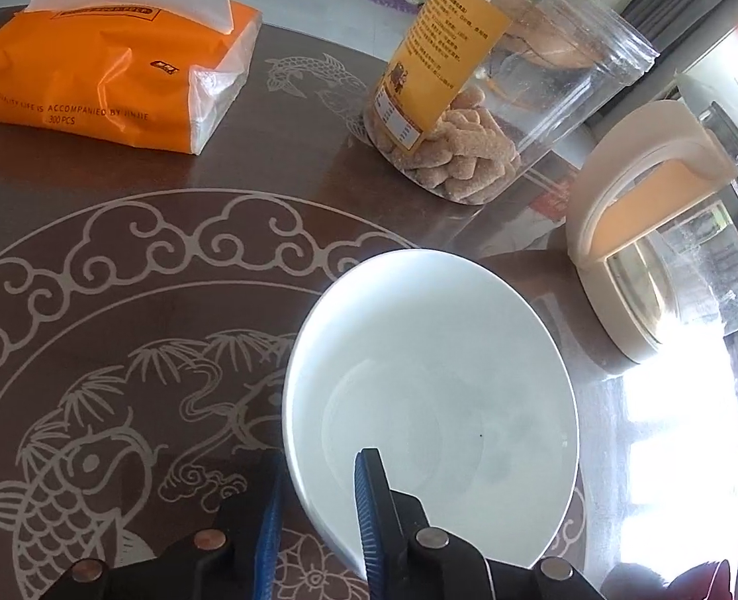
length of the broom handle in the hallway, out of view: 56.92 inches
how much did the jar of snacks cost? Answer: can't tell from the photo
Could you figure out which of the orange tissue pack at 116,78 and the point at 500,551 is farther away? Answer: The orange tissue pack at 116,78 lies farther out.
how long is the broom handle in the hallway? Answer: 56.92 inches
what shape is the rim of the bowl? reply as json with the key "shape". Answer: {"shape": "round"}
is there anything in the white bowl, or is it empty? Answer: the white bowl looks empty.
